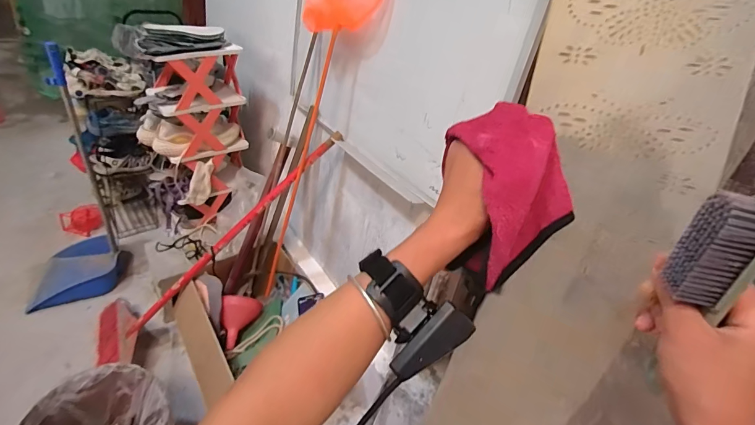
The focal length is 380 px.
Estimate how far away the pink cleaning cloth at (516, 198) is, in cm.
31.3
